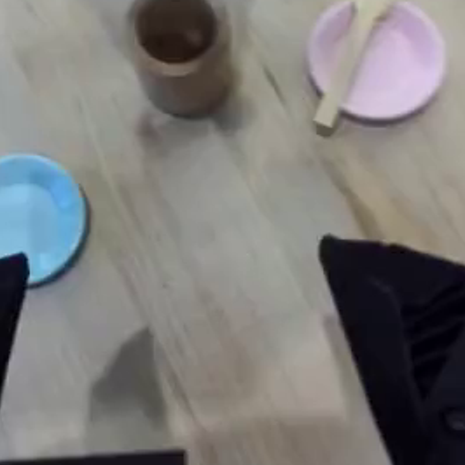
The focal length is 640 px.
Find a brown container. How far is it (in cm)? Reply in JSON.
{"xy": [180, 32], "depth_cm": 39.0}
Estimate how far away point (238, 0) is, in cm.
40.8
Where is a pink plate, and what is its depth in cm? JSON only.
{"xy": [401, 72], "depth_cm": 37.9}
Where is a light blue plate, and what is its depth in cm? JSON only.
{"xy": [20, 214], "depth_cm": 38.3}
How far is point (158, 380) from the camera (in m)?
0.355
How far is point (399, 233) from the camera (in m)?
0.362
